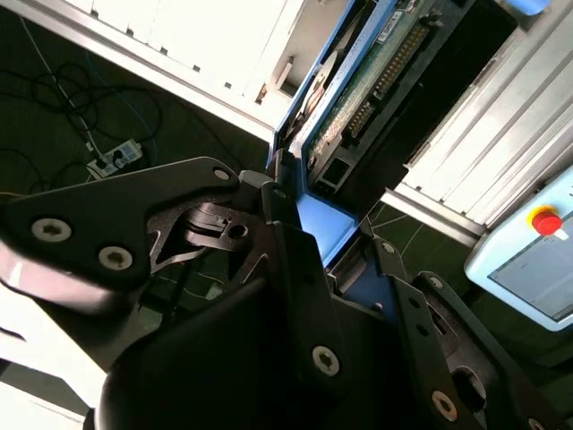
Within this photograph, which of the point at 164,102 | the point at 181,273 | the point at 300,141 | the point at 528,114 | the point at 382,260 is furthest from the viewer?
the point at 181,273

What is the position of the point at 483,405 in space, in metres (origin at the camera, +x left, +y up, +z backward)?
(-0.052, -0.050, -0.092)

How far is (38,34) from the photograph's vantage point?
1158 mm

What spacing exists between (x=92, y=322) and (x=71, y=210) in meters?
0.02

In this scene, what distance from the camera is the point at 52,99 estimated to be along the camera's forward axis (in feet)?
4.13

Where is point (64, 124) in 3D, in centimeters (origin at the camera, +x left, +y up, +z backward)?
(82.3, 32.8, -130.4)

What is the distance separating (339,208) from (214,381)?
82 mm

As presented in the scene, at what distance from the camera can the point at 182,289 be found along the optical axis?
64.13 inches

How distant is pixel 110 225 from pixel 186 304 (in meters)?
1.76

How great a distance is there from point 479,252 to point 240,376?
509mm

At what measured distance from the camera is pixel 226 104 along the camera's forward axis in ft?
1.41

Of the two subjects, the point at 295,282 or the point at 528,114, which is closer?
the point at 295,282

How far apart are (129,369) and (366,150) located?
3.80 inches

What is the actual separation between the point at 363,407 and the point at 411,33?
10.3 centimetres

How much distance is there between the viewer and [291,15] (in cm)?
37.6

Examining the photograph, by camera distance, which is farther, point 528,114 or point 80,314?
point 528,114

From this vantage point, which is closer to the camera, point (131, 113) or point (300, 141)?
point (300, 141)

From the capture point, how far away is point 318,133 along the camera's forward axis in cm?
15.3

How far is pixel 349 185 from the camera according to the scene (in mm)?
128

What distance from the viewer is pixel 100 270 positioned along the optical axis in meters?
0.06

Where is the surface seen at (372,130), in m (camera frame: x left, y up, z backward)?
(-0.029, 0.028, -0.119)

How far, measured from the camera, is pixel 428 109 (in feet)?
0.37

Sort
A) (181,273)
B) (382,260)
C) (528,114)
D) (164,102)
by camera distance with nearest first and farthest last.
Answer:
1. (382,260)
2. (528,114)
3. (164,102)
4. (181,273)
